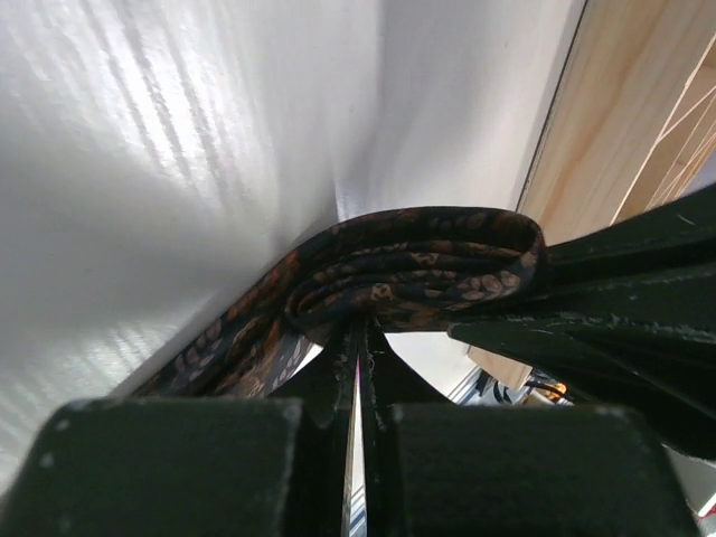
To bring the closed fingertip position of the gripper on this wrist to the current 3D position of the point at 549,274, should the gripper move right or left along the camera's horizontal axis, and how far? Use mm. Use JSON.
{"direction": "right", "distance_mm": 54}

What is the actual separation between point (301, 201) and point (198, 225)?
31mm

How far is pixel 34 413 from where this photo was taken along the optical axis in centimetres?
9.3

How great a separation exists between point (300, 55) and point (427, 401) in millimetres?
77

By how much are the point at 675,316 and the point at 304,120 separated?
3.84 inches

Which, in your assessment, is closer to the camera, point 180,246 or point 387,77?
point 180,246

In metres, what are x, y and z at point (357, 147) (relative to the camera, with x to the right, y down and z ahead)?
(-0.001, -0.034, 0.126)

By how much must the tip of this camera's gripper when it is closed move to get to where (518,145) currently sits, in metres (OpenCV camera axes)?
(0.079, -0.075, 0.064)

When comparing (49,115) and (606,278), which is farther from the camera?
(606,278)

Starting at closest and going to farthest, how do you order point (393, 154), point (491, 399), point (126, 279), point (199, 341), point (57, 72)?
point (57, 72) < point (126, 279) < point (199, 341) < point (393, 154) < point (491, 399)

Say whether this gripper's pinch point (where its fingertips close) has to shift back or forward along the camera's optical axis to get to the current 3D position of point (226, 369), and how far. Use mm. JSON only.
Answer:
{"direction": "back", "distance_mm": 29}

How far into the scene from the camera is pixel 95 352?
0.097 metres

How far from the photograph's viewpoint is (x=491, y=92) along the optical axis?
6.55 inches

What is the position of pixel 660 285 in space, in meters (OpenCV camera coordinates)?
(0.072, 0.005, 0.104)

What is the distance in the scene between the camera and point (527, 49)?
6.66 inches

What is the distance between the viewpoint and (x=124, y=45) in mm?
70

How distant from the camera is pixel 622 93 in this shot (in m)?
0.191

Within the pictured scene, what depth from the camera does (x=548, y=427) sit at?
3.3 centimetres

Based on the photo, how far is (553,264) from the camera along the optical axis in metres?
0.122

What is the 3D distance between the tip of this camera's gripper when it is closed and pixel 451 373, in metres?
0.242

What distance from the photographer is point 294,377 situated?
93 mm

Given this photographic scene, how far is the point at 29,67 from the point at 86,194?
22 millimetres

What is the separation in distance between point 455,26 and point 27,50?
109 millimetres

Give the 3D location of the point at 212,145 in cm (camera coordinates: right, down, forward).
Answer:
(-3.1, -2.5, 9.2)

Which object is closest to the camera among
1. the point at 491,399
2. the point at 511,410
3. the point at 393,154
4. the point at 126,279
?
the point at 511,410

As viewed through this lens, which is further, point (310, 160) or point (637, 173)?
point (637, 173)

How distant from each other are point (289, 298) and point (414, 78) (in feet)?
0.243
